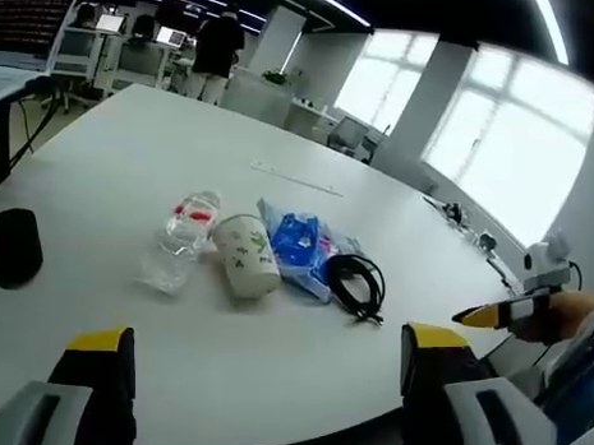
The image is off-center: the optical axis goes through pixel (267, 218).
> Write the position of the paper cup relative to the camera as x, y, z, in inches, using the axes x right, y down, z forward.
(-1.2, 1.1, 11.7)
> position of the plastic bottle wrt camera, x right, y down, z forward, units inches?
(-4.1, 2.2, 10.3)
